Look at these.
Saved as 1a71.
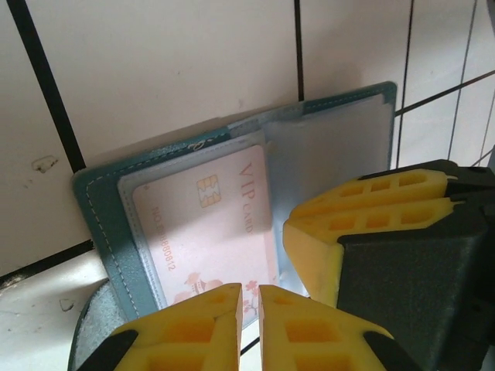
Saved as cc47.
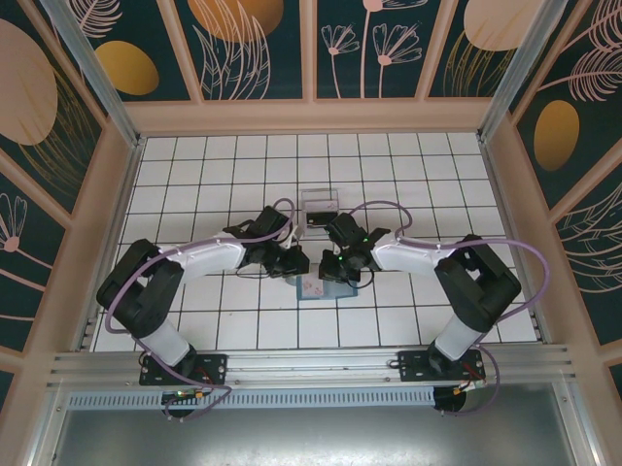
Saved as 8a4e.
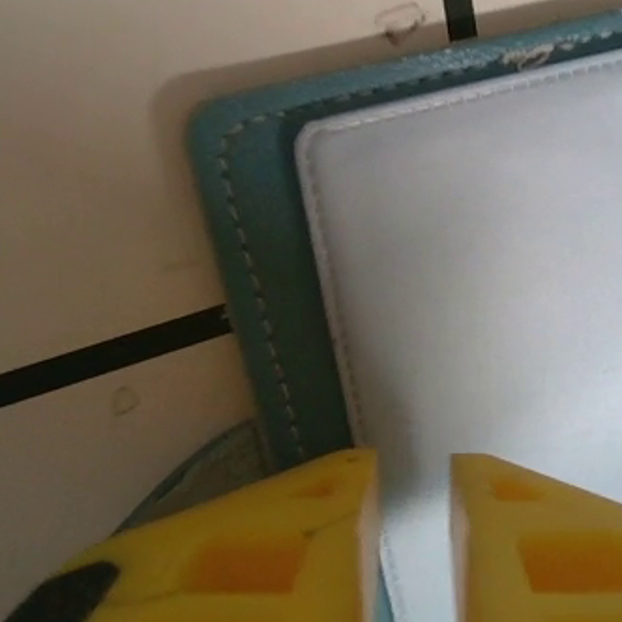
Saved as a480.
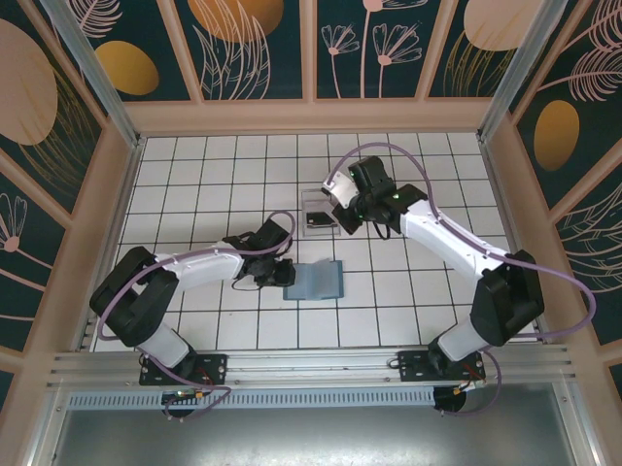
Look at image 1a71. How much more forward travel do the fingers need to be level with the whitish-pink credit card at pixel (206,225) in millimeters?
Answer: 31
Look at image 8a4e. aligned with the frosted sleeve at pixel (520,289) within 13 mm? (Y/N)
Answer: N.
